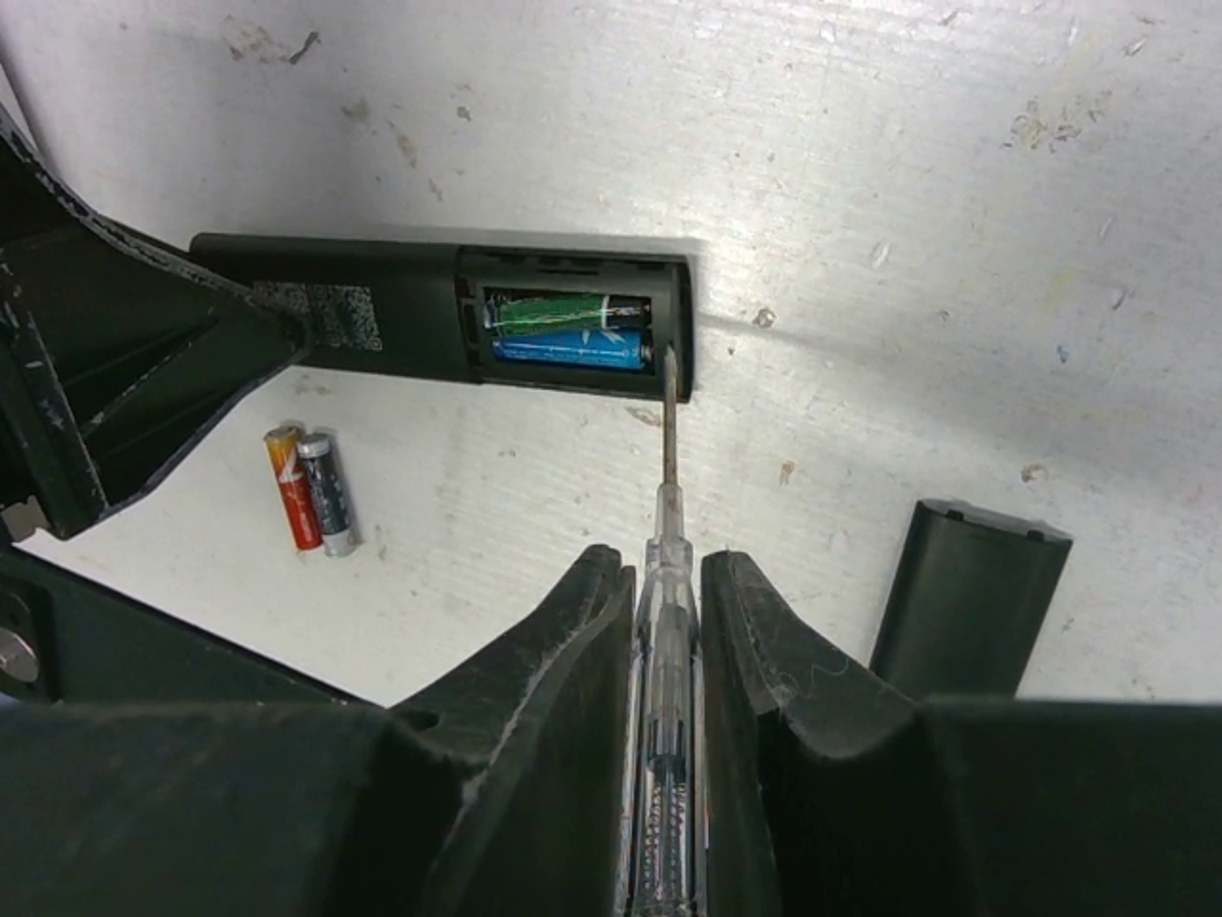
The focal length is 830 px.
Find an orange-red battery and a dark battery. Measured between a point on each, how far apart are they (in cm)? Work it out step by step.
Orange-red battery: at (285, 438), depth ≈ 27.1 cm
Dark battery: at (331, 501), depth ≈ 27.6 cm
Gap across the image ≈ 2.5 cm
Depth gap = 27.6 - 27.1 = 0.5 cm
Distance = sqrt(gap across the image^2 + depth gap^2) = sqrt(2.5^2 + 0.5^2) = 2.5 cm
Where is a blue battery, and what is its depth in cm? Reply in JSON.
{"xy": [577, 348], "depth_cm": 22.0}
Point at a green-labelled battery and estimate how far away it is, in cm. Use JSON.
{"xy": [522, 316], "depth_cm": 21.9}
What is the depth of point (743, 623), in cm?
9.9
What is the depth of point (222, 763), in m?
0.03
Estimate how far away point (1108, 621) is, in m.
0.22
